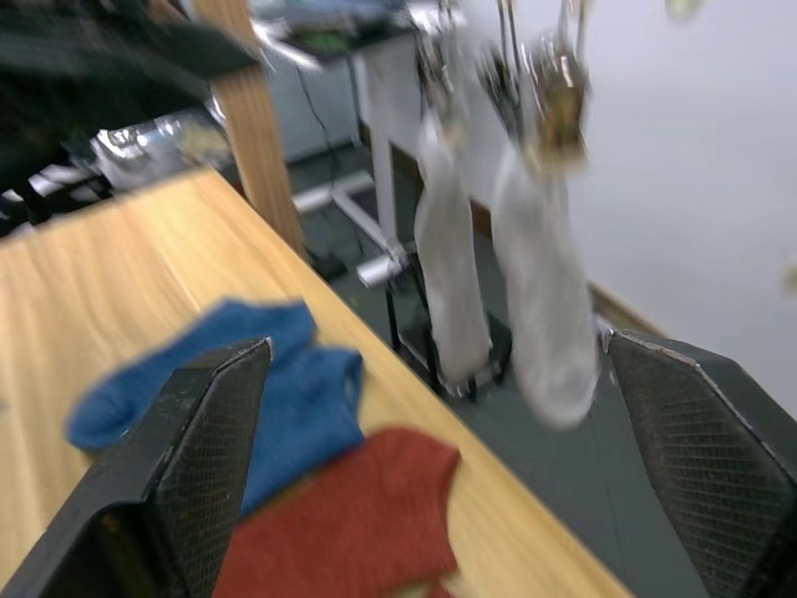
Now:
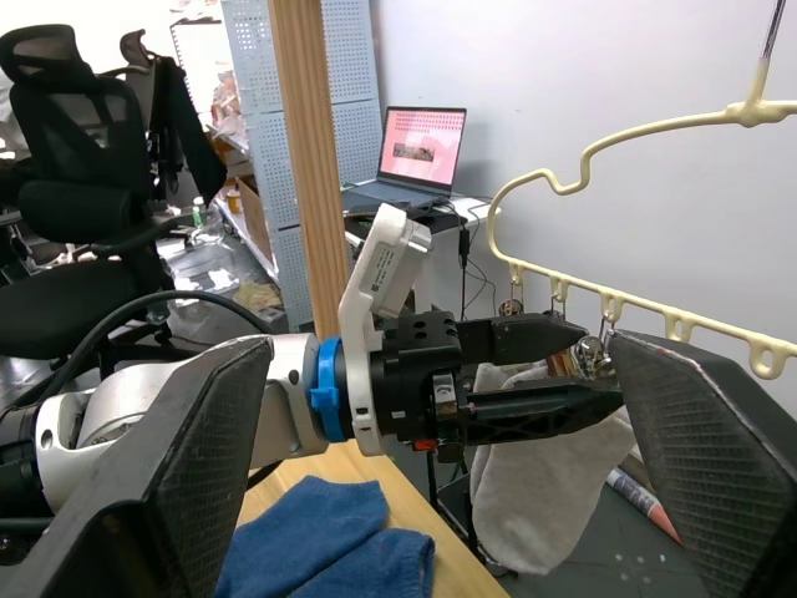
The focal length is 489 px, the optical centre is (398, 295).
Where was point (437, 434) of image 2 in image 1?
moved
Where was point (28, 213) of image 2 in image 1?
out of view
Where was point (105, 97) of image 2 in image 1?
out of view
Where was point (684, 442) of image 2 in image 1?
on the gripper
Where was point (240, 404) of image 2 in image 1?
on the gripper
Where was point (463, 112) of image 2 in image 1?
out of view
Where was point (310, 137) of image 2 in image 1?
out of view
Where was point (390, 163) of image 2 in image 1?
out of view
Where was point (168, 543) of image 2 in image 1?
on the gripper
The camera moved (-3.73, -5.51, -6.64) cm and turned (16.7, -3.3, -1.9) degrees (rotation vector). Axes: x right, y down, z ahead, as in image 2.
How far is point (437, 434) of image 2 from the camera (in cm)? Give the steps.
Same point in image 1: it moved, so can't triangulate
Depth ≈ 21.5 cm
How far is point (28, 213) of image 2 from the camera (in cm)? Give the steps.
Same point in image 1: out of view, so can't triangulate
Depth ≈ 148.4 cm
